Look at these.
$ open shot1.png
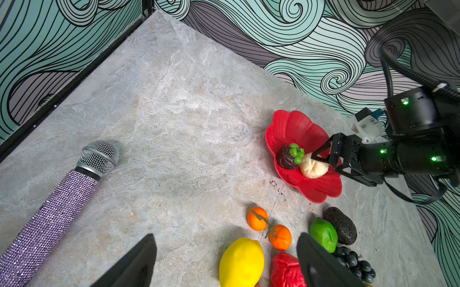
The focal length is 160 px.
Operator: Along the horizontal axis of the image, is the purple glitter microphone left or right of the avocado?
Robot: left
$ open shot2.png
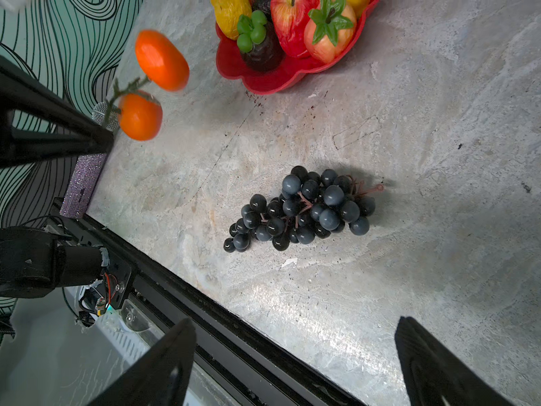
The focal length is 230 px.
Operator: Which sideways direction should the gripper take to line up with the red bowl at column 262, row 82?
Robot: left
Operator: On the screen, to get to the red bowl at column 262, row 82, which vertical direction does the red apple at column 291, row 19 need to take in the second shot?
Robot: down
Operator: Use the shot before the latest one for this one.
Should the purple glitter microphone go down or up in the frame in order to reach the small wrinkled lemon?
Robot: down
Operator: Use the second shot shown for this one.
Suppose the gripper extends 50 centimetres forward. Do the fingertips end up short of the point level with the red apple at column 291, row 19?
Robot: No.
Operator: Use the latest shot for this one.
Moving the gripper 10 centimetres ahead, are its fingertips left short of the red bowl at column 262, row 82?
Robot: Yes.
